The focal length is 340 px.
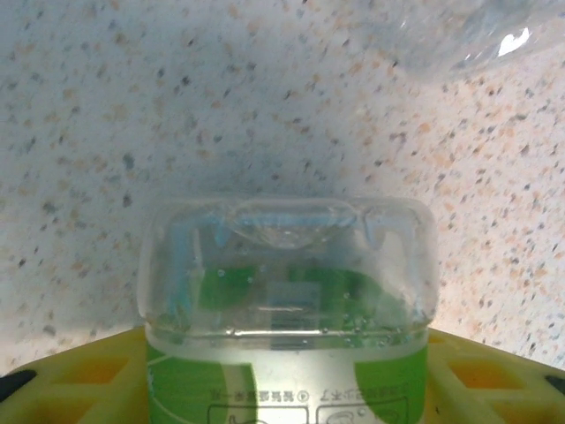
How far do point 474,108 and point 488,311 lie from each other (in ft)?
0.24

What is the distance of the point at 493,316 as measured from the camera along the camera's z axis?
124 millimetres

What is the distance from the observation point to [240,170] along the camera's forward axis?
0.355 ft

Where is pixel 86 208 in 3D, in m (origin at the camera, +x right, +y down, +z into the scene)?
(-0.059, -0.001, 0.103)

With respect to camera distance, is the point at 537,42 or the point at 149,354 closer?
the point at 149,354

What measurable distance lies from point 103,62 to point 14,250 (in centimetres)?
6.2

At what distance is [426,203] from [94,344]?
105mm

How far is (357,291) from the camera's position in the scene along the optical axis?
0.201 feet

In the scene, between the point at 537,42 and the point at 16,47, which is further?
the point at 537,42

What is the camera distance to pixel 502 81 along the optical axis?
0.386 feet

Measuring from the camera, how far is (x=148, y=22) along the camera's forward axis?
0.332 ft

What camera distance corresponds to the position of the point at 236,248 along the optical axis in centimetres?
6.3

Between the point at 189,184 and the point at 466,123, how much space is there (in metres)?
0.10

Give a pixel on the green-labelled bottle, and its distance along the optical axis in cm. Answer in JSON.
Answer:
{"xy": [287, 310], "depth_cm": 5.9}

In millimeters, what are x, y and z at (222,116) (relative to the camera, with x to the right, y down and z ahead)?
(-19, -29, 106)

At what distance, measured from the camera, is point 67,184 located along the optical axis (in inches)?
4.00

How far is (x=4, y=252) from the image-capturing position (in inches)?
3.96

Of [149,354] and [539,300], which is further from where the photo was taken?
[539,300]
